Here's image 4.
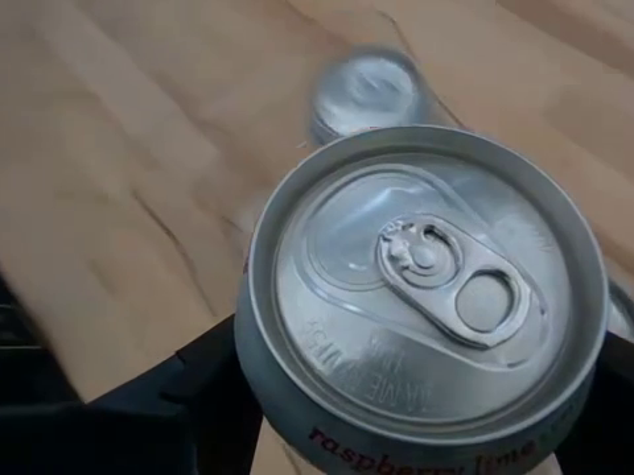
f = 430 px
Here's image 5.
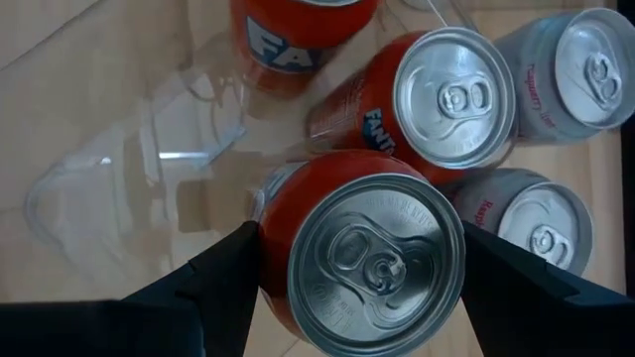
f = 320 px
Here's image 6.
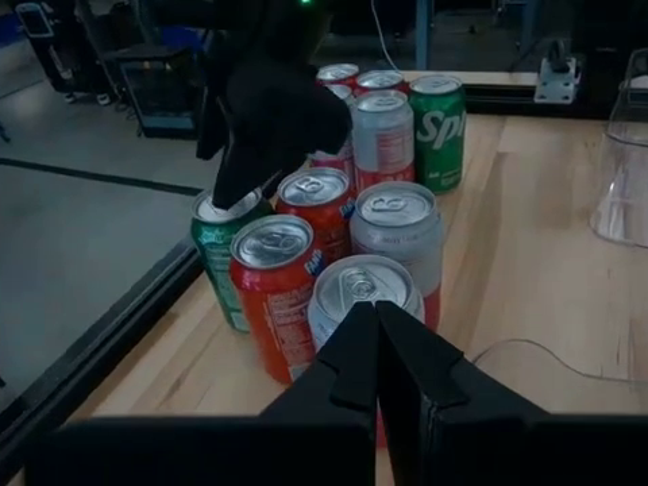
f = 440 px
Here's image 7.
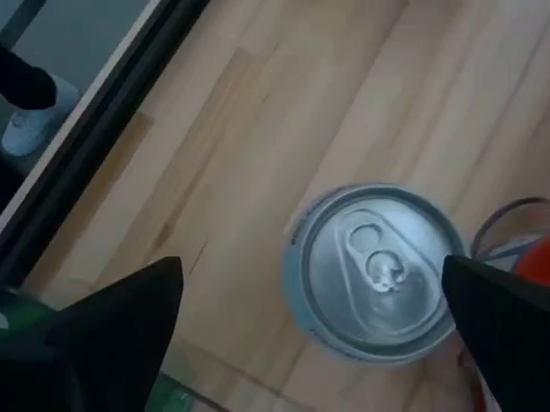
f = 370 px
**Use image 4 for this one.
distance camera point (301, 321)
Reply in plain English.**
I'd say 6.6 cm.

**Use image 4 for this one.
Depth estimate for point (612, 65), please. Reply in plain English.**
The depth is 31.0 cm.

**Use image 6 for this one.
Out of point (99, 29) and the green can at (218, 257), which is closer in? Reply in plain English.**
The green can at (218, 257) is closer to the camera.

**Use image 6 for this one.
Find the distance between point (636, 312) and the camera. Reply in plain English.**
34.7 cm from the camera.

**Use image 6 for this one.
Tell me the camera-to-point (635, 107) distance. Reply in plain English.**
58.7 cm from the camera.

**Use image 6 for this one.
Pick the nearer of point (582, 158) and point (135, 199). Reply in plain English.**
It's point (582, 158).

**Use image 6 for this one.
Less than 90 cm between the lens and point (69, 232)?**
No.

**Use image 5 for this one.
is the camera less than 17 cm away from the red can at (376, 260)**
Yes.

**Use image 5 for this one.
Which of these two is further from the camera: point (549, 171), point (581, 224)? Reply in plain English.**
I'd go with point (549, 171).

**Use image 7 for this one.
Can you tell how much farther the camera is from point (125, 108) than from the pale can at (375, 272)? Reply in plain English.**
Point (125, 108) is 13.6 cm farther back.

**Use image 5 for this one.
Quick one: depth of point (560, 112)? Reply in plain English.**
14.8 cm or so.

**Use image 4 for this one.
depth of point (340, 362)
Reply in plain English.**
Point (340, 362) sits about 6.3 cm away.

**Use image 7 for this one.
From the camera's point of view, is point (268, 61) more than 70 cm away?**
No.

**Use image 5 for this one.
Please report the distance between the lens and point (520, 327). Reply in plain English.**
It's roughly 6.9 cm from the lens.

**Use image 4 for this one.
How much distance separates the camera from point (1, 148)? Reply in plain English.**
42.0 cm, roughly.

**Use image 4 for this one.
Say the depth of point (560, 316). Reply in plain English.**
6.7 cm.

